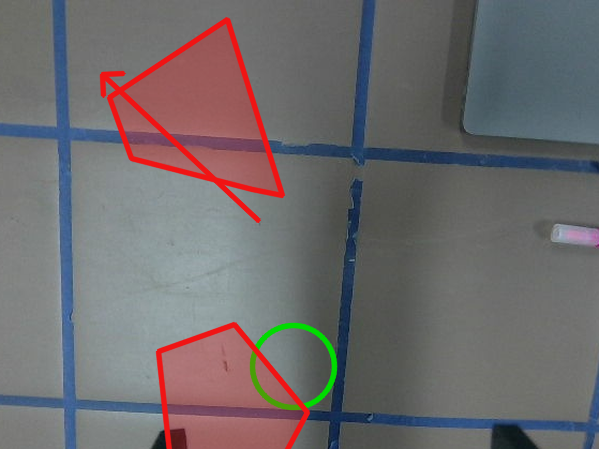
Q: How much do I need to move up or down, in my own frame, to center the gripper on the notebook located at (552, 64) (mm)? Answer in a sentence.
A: Offset is 184 millimetres up.
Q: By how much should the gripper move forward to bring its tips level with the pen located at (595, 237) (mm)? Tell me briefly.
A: Still 265 millimetres.
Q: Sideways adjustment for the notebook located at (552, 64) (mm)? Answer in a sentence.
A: I'd say 187 millimetres to the right.
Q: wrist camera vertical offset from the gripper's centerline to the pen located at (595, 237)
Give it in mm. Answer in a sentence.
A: That's 46 millimetres up, gripper frame.
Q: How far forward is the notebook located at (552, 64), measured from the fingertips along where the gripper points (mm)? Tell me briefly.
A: 256 millimetres ahead.
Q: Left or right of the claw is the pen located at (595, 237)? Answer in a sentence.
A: For the pen located at (595, 237), it's right.
